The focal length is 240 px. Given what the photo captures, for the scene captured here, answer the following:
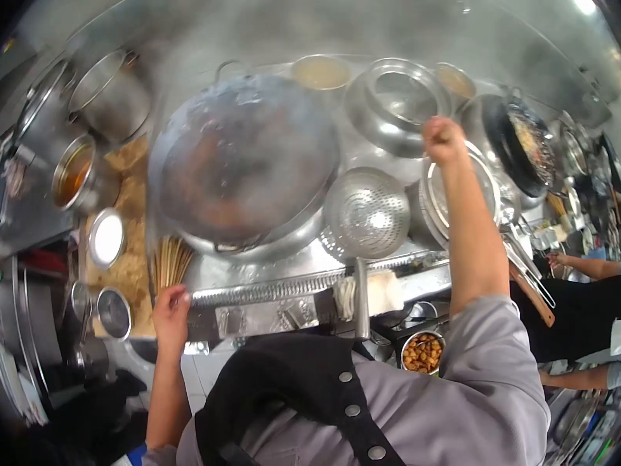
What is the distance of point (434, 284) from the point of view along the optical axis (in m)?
0.588

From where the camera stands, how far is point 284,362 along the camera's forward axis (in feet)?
0.897

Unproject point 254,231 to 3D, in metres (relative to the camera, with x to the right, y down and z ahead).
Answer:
(-0.103, -0.003, 0.432)

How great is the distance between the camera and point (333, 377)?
0.233m

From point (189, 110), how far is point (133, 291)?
52.4cm

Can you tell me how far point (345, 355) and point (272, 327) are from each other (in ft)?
0.988

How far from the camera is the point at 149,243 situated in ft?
1.860

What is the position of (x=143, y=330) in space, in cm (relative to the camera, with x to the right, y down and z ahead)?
(-48.0, 27.7, 51.7)

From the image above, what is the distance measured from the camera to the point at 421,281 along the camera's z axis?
595 millimetres

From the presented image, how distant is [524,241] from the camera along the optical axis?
0.559 m

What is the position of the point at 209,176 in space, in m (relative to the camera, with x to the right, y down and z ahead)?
(-0.248, -0.137, 0.540)

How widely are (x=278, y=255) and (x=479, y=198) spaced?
483 millimetres

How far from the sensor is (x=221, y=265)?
624mm

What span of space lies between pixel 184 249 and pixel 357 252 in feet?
1.524

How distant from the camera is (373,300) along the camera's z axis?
1.776 ft

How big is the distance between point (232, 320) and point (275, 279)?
162 mm

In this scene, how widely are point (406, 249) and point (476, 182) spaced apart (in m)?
0.365

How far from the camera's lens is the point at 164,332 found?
322mm
